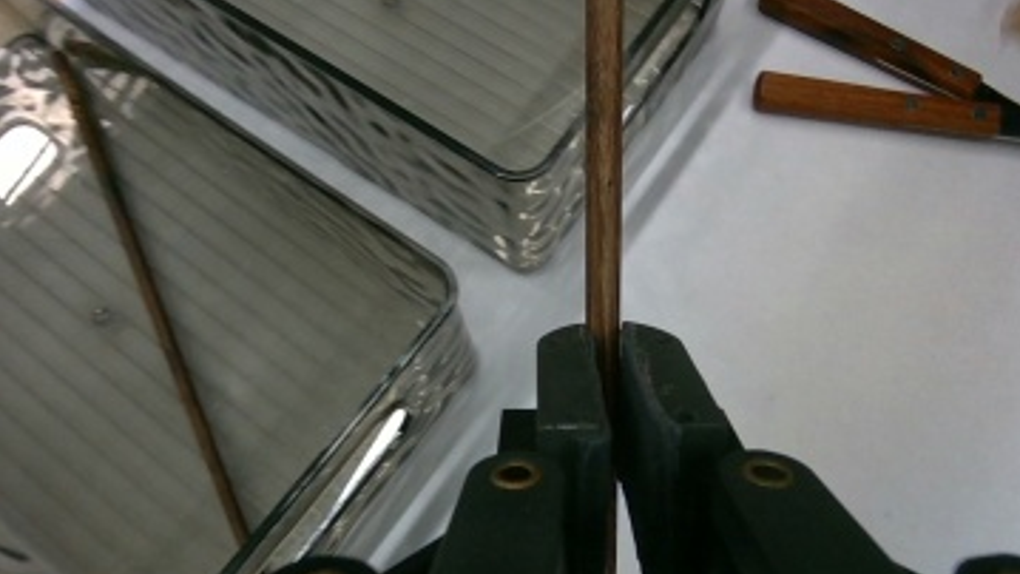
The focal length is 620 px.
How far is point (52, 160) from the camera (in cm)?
25.6
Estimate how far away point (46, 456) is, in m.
0.222
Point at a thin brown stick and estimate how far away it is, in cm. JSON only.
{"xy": [78, 100], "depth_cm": 26.2}
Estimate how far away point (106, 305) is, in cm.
23.8
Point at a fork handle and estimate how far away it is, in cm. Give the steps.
Location: (819, 98)
Endpoints: (754, 90), (999, 122)
Apparent size = √((999 − 754)² + (122 − 90)²) = 247 px
True size ≈ 9.9 cm
Distance = focal length × true size / apparent size = 620 × 9.9 / 247 = 24.9 cm
